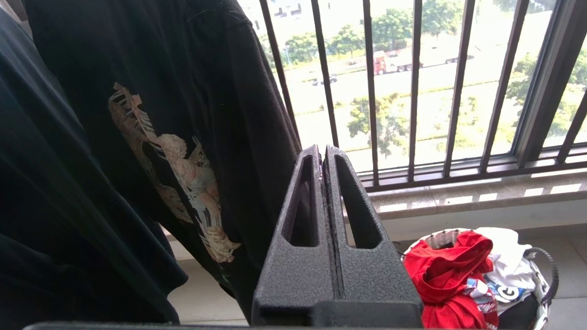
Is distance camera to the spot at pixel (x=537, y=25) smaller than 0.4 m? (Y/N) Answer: N.
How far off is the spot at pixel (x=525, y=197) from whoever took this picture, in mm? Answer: 1075 mm.
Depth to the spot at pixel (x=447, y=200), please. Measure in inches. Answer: 44.6 in.
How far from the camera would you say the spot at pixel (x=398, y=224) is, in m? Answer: 1.197 m.
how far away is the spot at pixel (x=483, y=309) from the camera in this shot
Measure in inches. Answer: 29.9 in.
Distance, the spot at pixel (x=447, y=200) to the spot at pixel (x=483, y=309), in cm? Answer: 44.9 cm.
